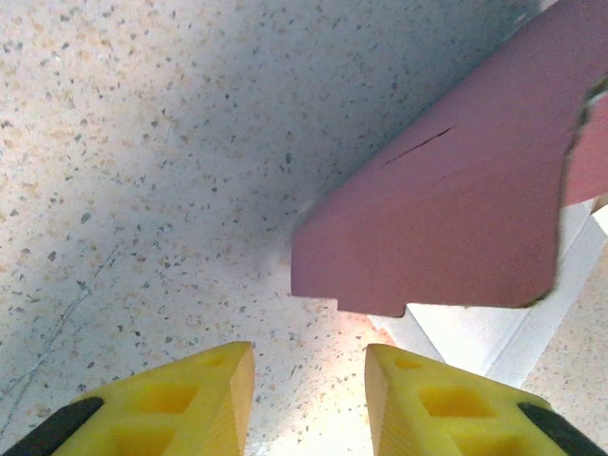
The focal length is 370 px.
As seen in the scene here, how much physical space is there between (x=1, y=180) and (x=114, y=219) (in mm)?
41

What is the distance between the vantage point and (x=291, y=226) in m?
0.187

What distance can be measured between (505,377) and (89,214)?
0.878ft

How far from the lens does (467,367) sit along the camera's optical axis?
0.769 ft

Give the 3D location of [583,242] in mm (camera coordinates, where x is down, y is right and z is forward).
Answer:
(12, 225, 294)

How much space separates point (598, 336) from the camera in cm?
29.7

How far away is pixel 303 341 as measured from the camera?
187 millimetres

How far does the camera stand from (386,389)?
70 millimetres

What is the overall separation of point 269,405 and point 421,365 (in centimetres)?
12.4

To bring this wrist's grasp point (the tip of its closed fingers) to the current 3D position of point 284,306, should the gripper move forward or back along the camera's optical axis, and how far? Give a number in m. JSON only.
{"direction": "forward", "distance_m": 0.091}

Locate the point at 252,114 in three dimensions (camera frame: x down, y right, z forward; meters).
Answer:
(-0.056, -0.025, 0.182)

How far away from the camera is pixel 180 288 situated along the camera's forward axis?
16.3 cm

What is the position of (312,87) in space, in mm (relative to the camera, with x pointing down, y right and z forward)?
(-74, 4, 196)

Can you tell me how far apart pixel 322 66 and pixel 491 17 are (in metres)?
0.151

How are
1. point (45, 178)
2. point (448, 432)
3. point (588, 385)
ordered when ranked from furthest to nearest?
point (588, 385) → point (45, 178) → point (448, 432)

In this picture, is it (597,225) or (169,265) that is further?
(597,225)

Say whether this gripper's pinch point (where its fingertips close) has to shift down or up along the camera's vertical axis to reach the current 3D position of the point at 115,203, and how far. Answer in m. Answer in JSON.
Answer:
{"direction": "up", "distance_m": 0.044}

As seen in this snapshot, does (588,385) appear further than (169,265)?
Yes

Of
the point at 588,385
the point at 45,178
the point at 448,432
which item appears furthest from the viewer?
the point at 588,385

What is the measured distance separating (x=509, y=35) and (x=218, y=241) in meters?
0.259

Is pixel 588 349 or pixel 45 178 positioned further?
pixel 588 349

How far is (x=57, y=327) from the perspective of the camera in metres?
0.143

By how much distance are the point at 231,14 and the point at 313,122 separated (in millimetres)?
65

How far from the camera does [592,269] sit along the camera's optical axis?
11.72 inches

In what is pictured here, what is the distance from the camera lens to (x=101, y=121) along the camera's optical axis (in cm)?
15.3

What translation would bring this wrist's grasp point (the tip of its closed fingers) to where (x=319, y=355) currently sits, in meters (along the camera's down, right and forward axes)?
(0.032, 0.007, 0.098)

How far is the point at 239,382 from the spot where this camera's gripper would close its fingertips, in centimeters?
2.1
